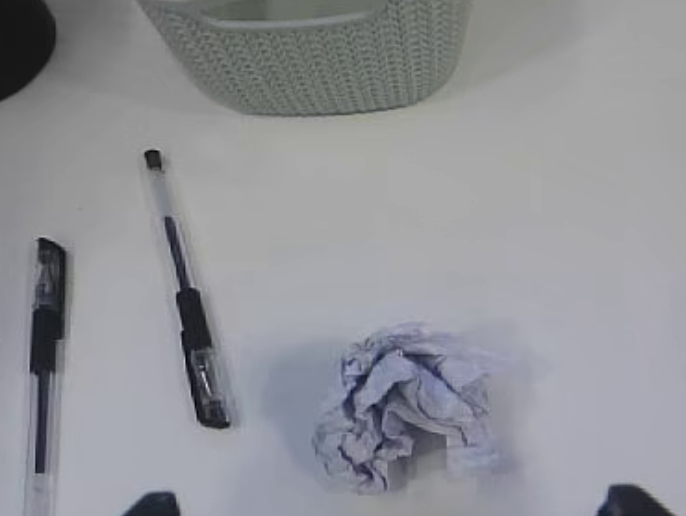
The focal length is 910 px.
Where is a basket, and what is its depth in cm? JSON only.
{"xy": [295, 15], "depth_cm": 36.5}
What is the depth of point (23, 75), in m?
0.472
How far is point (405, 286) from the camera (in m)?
0.396
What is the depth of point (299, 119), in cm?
44.2
